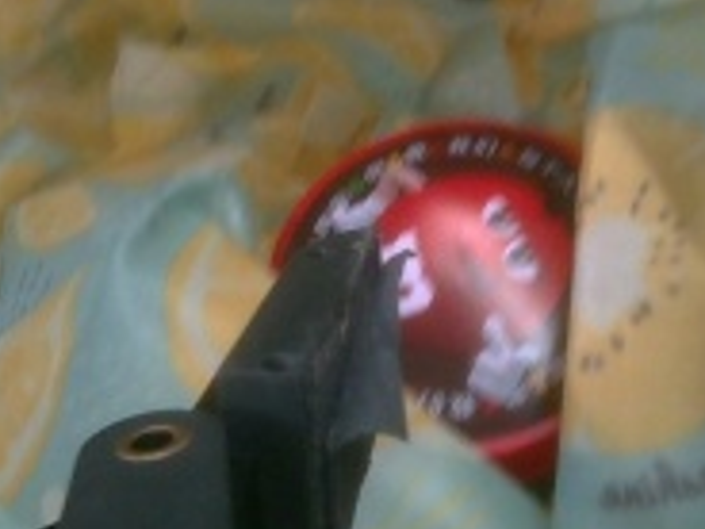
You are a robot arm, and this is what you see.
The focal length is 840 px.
Q: What's the camera's distance to the red tin near x=477, y=293?
A: 0.134 metres
B: 0.191 metres
A: A
Q: What's the camera's distance to the surface at x=484, y=277?
A: 0.068 metres
B: 0.135 metres
C: 0.268 metres
A: B
Q: What's the camera's distance to the surface at x=622, y=316?
A: 0.115 metres
B: 0.071 metres
A: A
Q: What's the camera's distance to the surface at x=461, y=339?
A: 0.070 metres
B: 0.131 metres
A: B
Q: What's the camera's distance to the surface at x=542, y=182?
A: 0.144 metres
B: 0.269 metres
C: 0.501 metres
A: A
